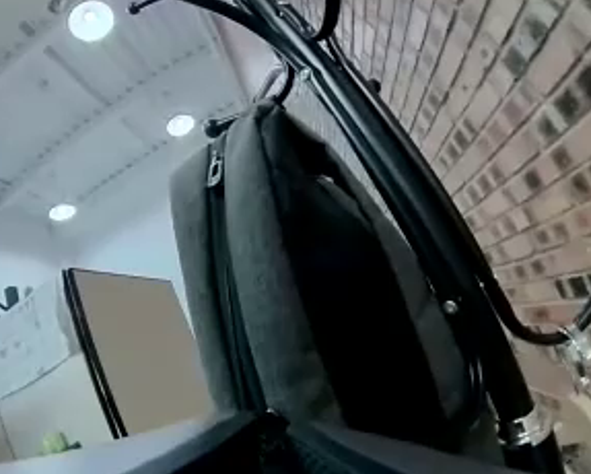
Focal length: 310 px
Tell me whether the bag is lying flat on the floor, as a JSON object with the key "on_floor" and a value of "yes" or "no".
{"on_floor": "no"}
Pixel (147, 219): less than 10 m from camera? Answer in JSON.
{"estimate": true}
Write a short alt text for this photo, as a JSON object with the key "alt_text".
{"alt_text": "A dark grey backpack hanging from a black metal stand beside a brick wall, seen from below"}
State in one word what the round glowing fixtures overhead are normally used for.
Lighting
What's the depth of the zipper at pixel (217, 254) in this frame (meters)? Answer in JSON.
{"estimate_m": 0.15}
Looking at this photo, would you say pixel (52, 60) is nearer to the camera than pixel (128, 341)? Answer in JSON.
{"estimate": false}
